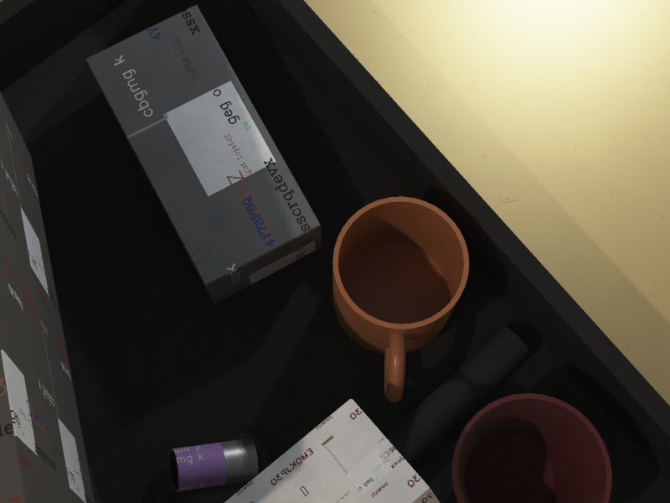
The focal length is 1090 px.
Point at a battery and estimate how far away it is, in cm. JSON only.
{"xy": [213, 464], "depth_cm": 66.1}
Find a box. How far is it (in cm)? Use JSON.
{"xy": [206, 153], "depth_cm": 69.4}
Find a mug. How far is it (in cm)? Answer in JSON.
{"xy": [397, 279], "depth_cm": 72.7}
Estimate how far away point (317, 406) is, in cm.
71.1
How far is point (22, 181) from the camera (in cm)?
63.9
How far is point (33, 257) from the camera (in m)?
0.614
